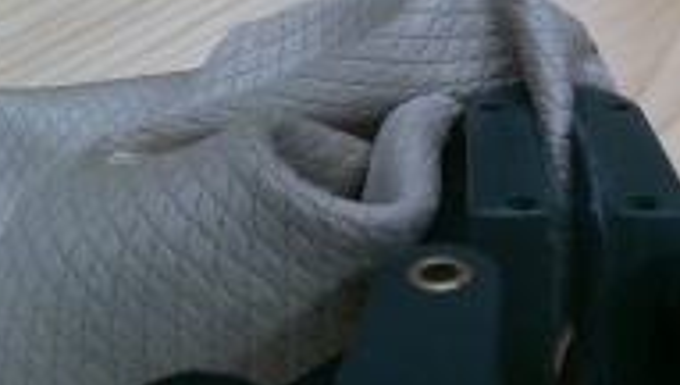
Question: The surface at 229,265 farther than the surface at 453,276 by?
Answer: around 22mm

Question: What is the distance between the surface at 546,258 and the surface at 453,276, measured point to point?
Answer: around 11mm

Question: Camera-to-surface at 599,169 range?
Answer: around 86mm

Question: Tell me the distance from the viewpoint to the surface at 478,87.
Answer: around 119mm

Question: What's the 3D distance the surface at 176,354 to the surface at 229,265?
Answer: around 12mm

